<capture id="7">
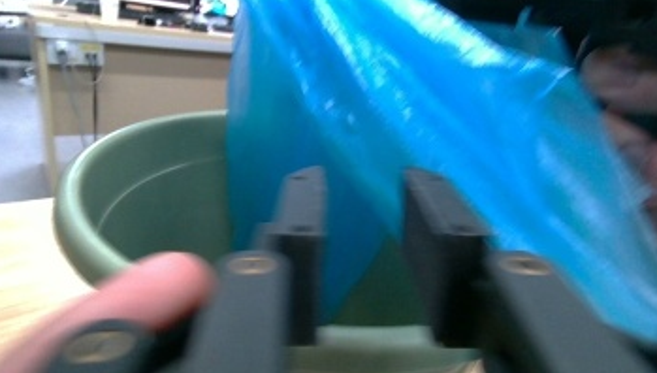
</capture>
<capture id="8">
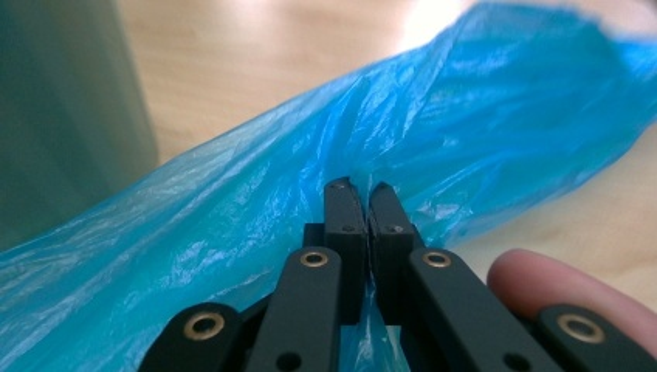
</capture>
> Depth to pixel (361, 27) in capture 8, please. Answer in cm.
28.1 cm, roughly.
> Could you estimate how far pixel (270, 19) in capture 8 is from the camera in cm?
I'd say 27.8 cm.
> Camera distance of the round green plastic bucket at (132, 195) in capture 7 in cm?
I'd estimate 21.6 cm.
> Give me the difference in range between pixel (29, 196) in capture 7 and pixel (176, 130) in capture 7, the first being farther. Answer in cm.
143.9 cm more distance.
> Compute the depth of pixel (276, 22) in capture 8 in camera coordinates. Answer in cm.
Maybe 27.5 cm.
